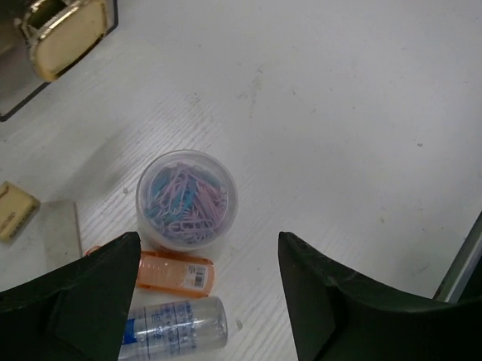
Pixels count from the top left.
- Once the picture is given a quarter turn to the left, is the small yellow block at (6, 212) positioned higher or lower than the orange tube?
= lower
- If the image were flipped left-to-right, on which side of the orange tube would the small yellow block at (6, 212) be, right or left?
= right
